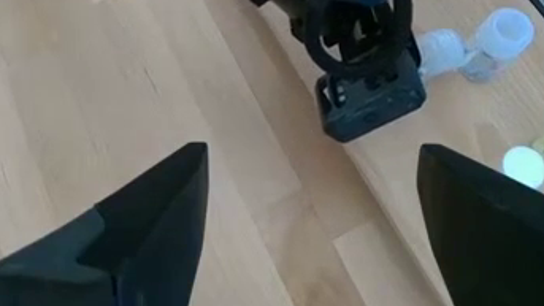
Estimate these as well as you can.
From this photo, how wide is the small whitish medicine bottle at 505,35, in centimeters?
About 3.1 cm.
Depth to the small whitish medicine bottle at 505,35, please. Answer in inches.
That's 13.5 in.
